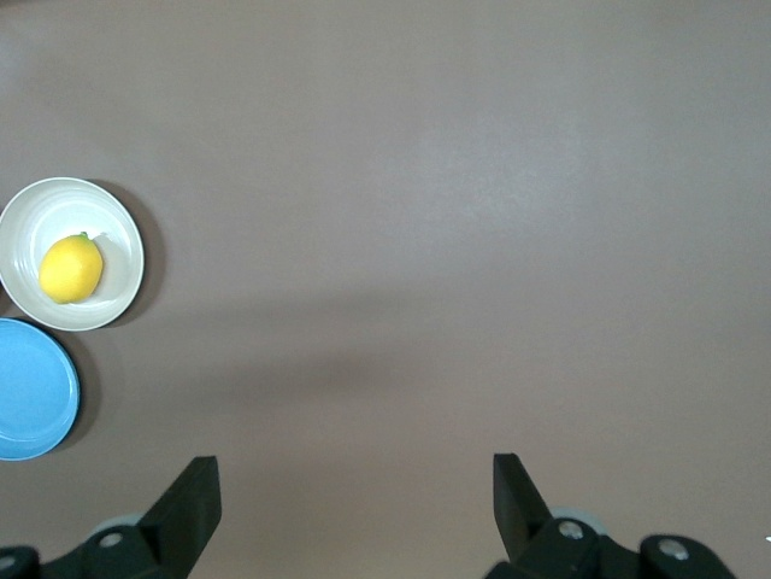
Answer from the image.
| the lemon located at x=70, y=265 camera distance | 55.9 centimeters |
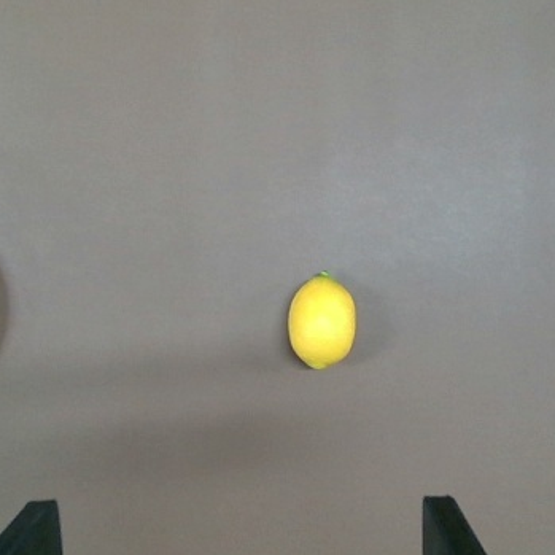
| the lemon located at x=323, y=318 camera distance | 56.7 centimeters |
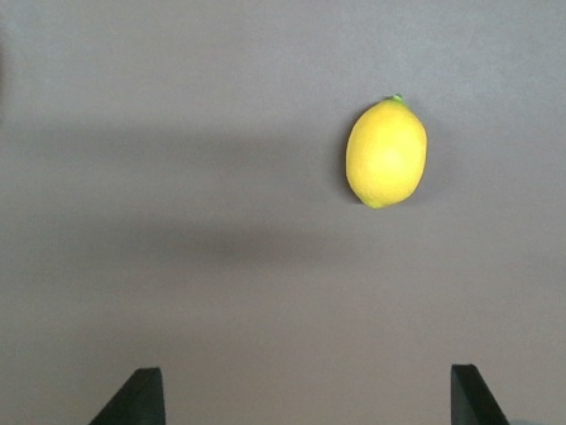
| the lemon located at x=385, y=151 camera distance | 37.4 centimeters |
